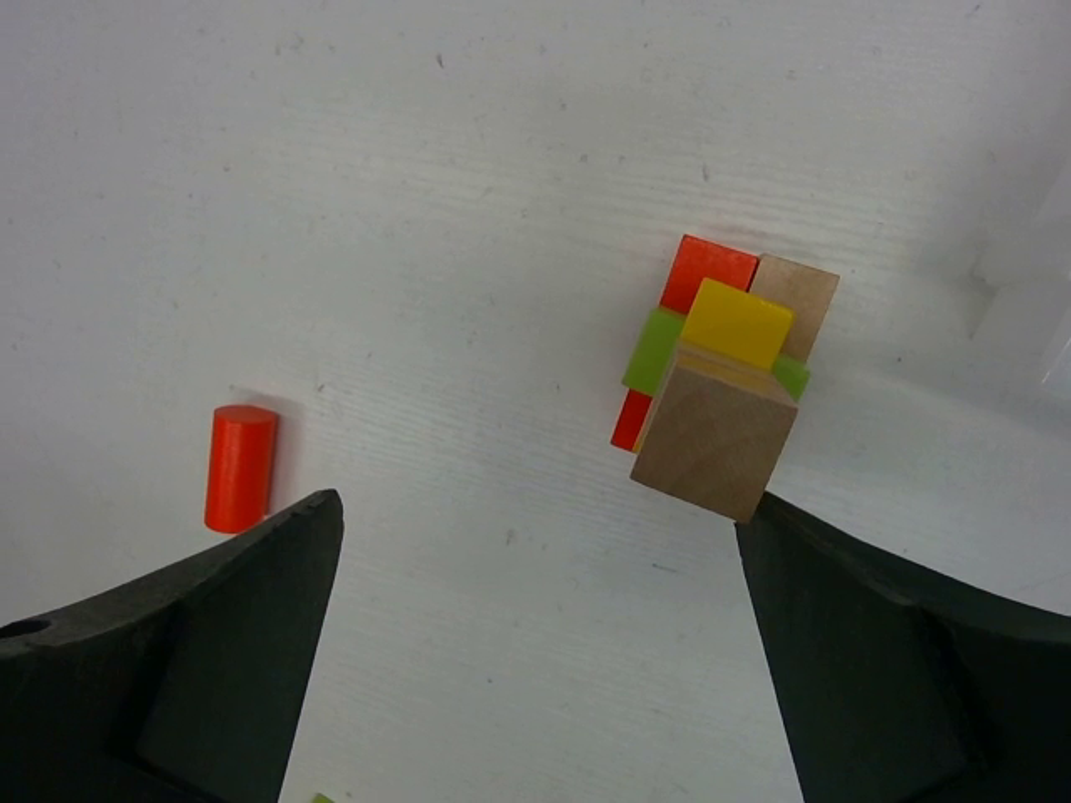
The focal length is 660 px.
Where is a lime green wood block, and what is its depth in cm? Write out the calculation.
Pixel: (653, 355)
Edges: (638, 390), (670, 311)
Size in pixels = sqrt((670 - 638)^2 + (390 - 311)^2) = 85 px
Real size ≈ 2.5 cm
Distance from the camera = focal length * real size / size in pixels = 660 * 2.5 / 85 = 19.4 cm
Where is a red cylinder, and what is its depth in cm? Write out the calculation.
Pixel: (243, 427)
Edges: (210, 466), (271, 472)
Size in pixels = sqrt((271 - 210)^2 + (472 - 466)^2) = 61 px
Real size ≈ 2.4 cm
Distance from the camera = focal length * real size / size in pixels = 660 * 2.4 / 61 = 26.0 cm
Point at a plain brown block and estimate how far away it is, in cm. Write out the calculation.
Pixel: (720, 422)
Edges: (653, 408), (776, 457)
Size in pixels = sqrt((776 - 653)^2 + (457 - 408)^2) = 132 px
Real size ≈ 2.5 cm
Distance from the camera = focal length * real size / size in pixels = 660 * 2.5 / 132 = 12.5 cm
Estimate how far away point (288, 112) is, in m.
0.261
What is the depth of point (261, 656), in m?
0.106
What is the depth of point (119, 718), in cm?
7.1
